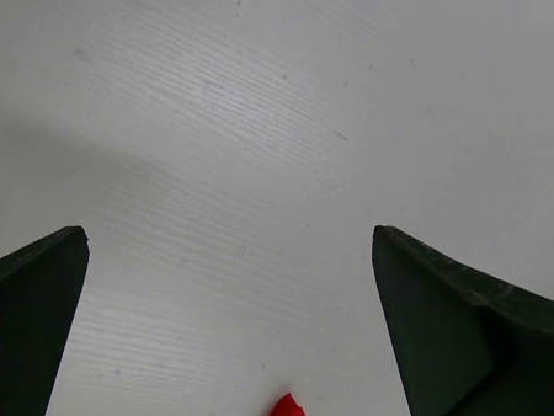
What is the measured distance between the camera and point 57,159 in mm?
210

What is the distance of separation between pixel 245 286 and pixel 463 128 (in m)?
0.18

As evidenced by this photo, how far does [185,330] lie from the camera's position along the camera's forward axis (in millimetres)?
268

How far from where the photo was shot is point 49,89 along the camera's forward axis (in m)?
0.20

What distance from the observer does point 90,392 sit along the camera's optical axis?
250mm

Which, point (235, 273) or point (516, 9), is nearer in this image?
point (235, 273)

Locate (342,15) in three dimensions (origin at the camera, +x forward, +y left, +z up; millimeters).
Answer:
(260, -36, 105)

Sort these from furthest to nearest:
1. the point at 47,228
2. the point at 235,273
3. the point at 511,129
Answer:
the point at 511,129
the point at 235,273
the point at 47,228

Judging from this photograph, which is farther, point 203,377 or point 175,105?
point 203,377

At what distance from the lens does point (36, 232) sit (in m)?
0.21

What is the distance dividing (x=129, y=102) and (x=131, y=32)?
0.104ft

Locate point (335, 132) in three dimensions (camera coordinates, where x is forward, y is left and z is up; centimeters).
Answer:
(27.9, -3.3, 4.4)

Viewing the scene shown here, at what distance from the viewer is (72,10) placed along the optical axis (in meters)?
0.20

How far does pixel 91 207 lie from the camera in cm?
22.4

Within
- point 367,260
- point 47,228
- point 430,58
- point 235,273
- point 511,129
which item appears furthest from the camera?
point 511,129

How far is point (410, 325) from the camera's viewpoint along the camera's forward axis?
0.12 m

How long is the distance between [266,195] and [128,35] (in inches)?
4.35

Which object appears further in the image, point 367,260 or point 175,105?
point 367,260

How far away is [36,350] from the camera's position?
114 millimetres

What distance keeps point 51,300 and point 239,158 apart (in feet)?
0.48

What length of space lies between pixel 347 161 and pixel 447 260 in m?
0.18

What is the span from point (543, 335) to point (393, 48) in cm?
24.3

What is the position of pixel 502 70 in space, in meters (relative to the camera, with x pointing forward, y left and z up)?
(0.332, -0.153, 0.093)
